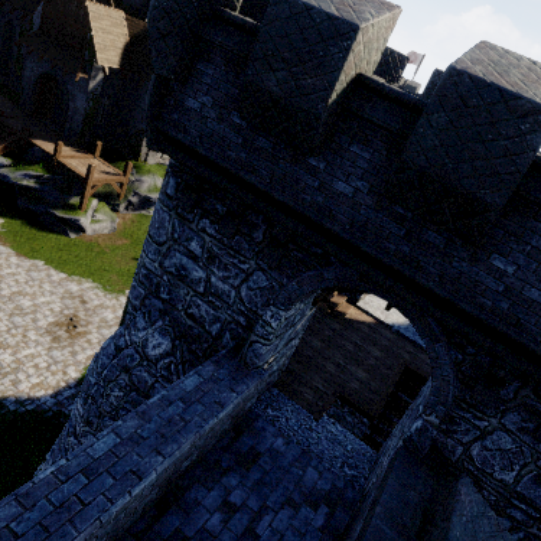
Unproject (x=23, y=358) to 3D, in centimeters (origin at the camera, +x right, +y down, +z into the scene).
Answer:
(-1068, 380, 2073)

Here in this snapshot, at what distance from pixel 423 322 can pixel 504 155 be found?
9.42ft

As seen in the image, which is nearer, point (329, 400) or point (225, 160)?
point (225, 160)

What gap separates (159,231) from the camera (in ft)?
30.7

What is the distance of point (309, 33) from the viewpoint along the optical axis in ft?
19.5

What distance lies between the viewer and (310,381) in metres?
11.7

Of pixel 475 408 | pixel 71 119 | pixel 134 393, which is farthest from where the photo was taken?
pixel 71 119

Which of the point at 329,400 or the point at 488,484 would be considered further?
the point at 329,400

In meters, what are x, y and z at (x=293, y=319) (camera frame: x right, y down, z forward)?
(0.47, 0.95, 9.06)

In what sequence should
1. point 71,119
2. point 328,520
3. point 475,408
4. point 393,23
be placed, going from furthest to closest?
point 71,119 > point 328,520 > point 475,408 > point 393,23

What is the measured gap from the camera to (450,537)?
512 centimetres

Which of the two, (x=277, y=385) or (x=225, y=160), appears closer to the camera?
(x=225, y=160)

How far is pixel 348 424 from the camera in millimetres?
17749

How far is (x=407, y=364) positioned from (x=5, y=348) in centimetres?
1712

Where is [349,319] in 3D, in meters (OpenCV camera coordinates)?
(2.65, 1.60, 15.18)

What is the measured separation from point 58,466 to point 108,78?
3091 cm

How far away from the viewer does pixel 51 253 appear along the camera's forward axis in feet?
91.2

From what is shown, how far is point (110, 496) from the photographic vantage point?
231 inches

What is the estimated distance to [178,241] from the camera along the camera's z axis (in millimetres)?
9176

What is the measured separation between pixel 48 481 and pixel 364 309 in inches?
479

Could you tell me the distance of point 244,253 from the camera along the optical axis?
27.8 ft

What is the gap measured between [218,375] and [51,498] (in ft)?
10.9

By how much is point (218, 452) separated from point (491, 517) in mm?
4435
